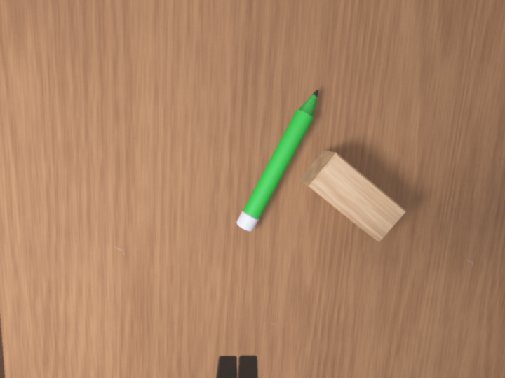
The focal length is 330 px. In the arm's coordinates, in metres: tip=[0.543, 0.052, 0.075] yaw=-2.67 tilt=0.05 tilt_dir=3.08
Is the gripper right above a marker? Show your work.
Marker: pixel (278, 164)
Spot straight below the gripper: (236, 253)
Gap right in the picture ~ 0.033 m
Gap up in the picture ~ 0.076 m
Picture right, in the arm's axes = (cos(yaw), sin(yaw)) = (cos(-2.67), sin(-2.67)) = (-0.891, -0.454)
Picture up, in the arm's axes = (-sin(yaw), cos(yaw)) = (0.454, -0.891)
Move = gap right * picture right + gap up * picture up = 0.033 * (-0.891, -0.454) + 0.076 * (0.454, -0.891) = (0.005, -0.083) m
New position = tip + move = (0.543, 0.052) + (0.005, -0.083) = (0.548, -0.031) m
Distance to move = sqrt(0.005**2 + (-0.083)**2) = 0.083 m
Lined up (within 0.02 m)? 0.083 >= 0.02, so no
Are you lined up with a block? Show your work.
Block: pixel (353, 194)
Spot straight below the gripper: (236, 253)
Gap right in the picture ~ 0.085 m
Gap up in the picture ~ 0.056 m
Picture right, in the arm's axes = (cos(yaw), sin(yaw)) = (cos(-2.67), sin(-2.67)) = (-0.891, -0.454)
Picture up, in the arm's axes = (-sin(yaw), cos(yaw)) = (0.454, -0.891)
Move = gap right * picture right + gap up * picture up = 0.085 * (-0.891, -0.454) + 0.056 * (0.454, -0.891) = (-0.050, -0.088) m
New position = tip + move = (0.543, 0.052) + (-0.050, -0.088) = (0.493, -0.036) m
Distance to move = sqrt((-0.050)**2 + (-0.088)**2) = 0.101 m
Lined up (within 0.02 m)? 0.101 >= 0.02, so no
